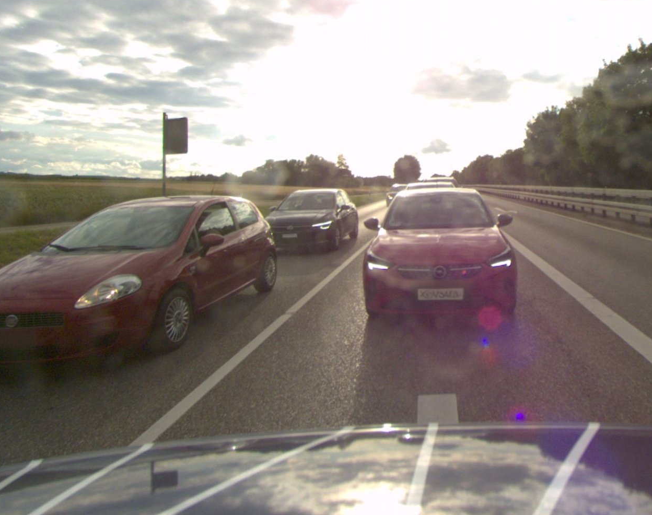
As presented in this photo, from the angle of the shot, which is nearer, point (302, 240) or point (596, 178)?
point (302, 240)

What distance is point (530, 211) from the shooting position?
72.3 ft

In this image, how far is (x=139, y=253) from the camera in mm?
6522

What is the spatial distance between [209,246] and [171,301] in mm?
1241

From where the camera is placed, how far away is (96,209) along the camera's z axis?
22.8 meters

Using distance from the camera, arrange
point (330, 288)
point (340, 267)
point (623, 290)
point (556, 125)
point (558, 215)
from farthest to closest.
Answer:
point (556, 125) > point (558, 215) > point (340, 267) > point (330, 288) > point (623, 290)

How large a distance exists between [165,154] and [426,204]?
10315mm

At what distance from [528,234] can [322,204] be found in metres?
6.10

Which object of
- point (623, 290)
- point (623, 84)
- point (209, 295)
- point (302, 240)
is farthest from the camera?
point (623, 84)

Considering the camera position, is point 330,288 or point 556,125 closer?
point 330,288

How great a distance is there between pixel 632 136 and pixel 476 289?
37.2 meters

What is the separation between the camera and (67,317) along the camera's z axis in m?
4.46

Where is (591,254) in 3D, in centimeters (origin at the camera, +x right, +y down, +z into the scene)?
(575, 0, 944)

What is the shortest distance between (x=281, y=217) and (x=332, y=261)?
212cm

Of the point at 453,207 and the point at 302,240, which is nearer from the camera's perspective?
the point at 453,207

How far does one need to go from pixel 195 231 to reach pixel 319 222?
5.15 m

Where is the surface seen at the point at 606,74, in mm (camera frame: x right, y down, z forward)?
(24359, -15680, 35793)

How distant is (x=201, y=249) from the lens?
6.08m

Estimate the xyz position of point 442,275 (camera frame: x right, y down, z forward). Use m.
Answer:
(1.17, 0.19, 4.67)

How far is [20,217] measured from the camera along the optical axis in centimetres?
1912

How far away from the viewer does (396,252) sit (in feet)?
17.4

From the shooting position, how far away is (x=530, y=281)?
736 cm

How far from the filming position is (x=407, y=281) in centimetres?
475
